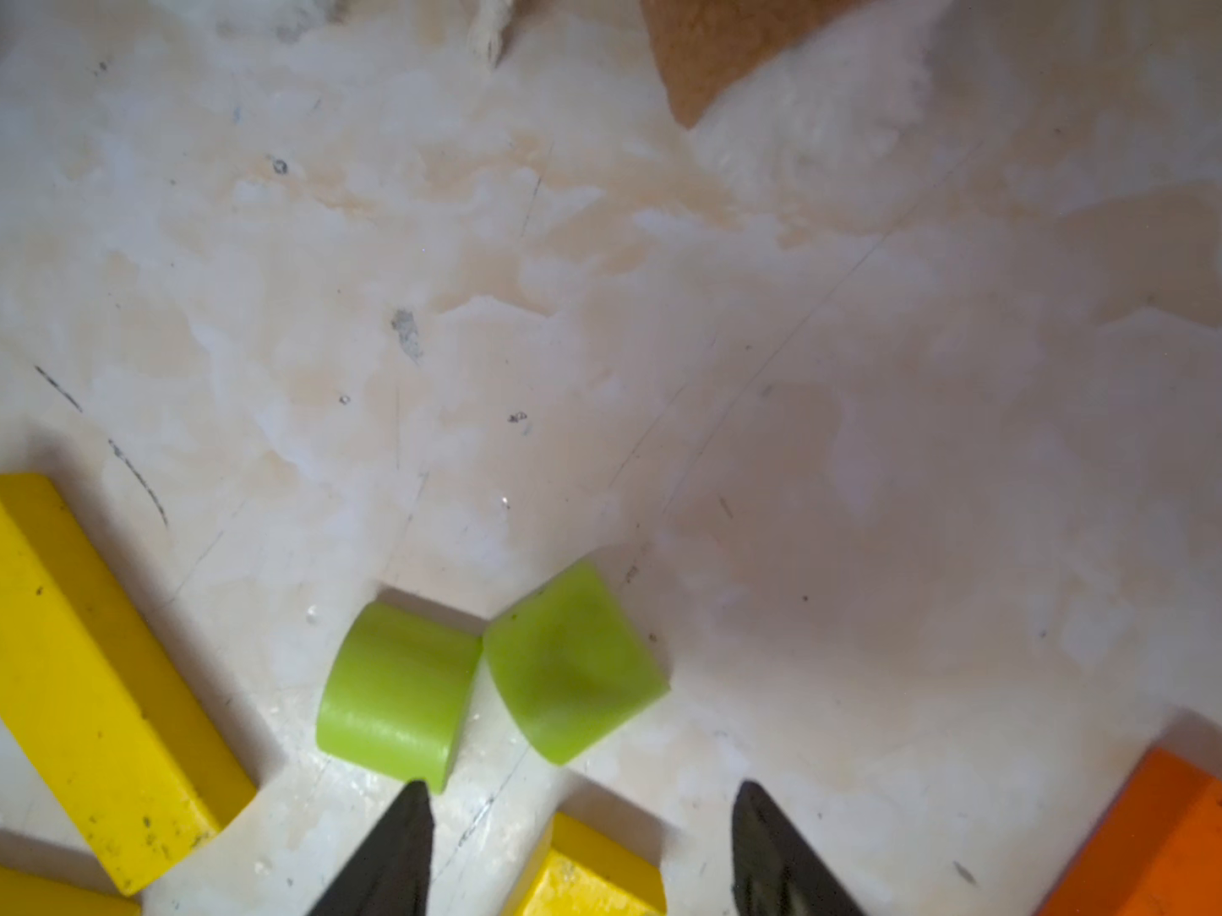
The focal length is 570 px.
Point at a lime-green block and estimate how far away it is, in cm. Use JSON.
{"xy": [575, 670], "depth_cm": 12.5}
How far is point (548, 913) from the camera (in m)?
0.128
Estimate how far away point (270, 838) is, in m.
0.143
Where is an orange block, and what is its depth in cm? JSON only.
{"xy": [1172, 896], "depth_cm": 12.6}
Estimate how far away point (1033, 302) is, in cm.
13.3
